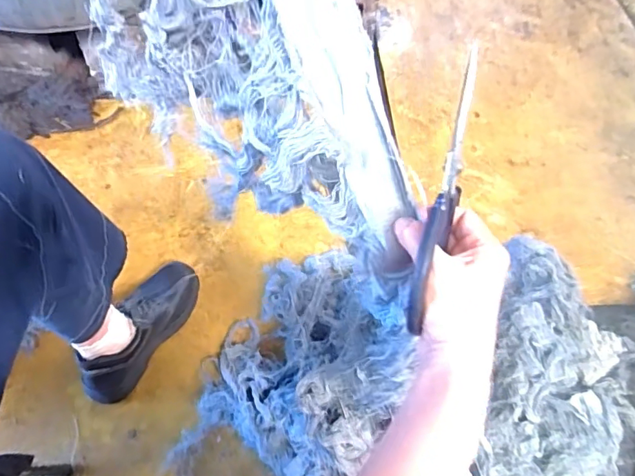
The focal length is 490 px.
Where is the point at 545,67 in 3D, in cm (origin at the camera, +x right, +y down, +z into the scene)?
(62.8, -47.0, 134.1)

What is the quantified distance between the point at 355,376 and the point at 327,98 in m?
0.409

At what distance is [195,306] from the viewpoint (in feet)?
2.977

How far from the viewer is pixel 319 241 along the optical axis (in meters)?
0.990

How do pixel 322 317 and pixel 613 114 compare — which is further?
pixel 613 114

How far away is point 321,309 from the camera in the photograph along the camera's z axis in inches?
34.27

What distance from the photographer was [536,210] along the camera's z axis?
42.08 inches

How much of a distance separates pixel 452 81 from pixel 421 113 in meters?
0.147

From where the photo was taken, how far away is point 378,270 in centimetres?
38.3

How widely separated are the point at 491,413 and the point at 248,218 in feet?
2.000

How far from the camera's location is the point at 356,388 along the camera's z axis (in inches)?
25.23

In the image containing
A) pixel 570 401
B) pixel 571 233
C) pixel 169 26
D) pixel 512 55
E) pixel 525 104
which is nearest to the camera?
pixel 169 26

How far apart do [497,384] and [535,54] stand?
3.500 ft

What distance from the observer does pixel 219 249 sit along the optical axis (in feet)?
3.210

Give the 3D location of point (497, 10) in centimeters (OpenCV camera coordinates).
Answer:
(55.6, -70.1, 150.1)

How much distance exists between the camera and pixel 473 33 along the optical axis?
137.9 centimetres

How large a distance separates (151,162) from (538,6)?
1.262 m

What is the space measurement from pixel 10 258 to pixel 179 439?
415mm

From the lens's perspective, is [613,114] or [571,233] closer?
[571,233]

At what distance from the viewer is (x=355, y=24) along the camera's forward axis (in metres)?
0.340

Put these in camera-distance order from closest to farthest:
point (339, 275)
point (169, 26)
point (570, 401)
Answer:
point (169, 26), point (570, 401), point (339, 275)

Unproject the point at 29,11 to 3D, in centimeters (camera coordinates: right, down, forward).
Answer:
(-61.0, -47.9, 103.1)
